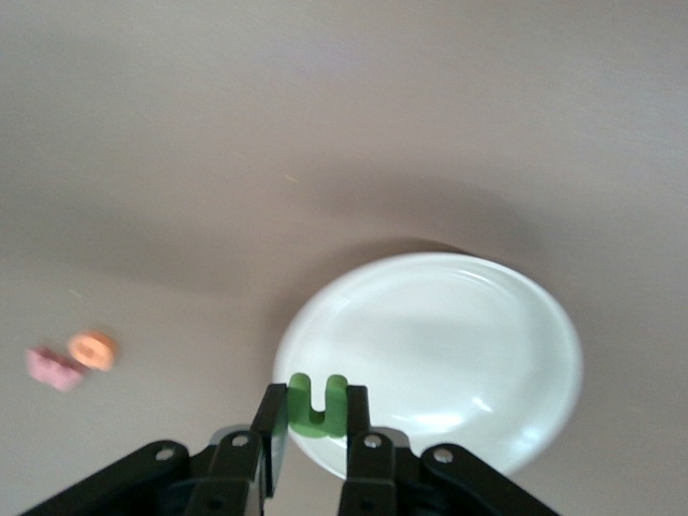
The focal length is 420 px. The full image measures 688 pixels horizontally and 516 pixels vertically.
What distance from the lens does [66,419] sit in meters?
0.324

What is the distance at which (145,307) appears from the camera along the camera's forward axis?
285 millimetres

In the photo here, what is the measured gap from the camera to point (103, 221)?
0.262 metres

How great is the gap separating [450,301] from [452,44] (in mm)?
152

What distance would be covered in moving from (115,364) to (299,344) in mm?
146

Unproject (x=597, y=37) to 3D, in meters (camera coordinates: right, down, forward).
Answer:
(0.133, -0.119, 0.219)

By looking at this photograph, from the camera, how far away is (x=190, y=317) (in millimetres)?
287

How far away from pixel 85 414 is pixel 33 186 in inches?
7.08

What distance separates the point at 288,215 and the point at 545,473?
0.970 ft

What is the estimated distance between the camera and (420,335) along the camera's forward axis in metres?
0.284

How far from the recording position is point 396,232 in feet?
0.859

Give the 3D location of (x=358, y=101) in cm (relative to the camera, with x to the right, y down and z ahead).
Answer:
(0.7, -8.9, 23.3)

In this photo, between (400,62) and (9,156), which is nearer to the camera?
(400,62)

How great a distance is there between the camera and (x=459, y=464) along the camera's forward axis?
106mm

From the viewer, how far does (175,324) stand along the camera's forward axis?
0.289 meters

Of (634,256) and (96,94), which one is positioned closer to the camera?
(96,94)

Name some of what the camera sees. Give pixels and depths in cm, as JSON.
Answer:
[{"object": "round cream-beige plate", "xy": [472, 355], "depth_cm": 29.0}]

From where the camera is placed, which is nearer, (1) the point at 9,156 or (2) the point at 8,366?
(1) the point at 9,156
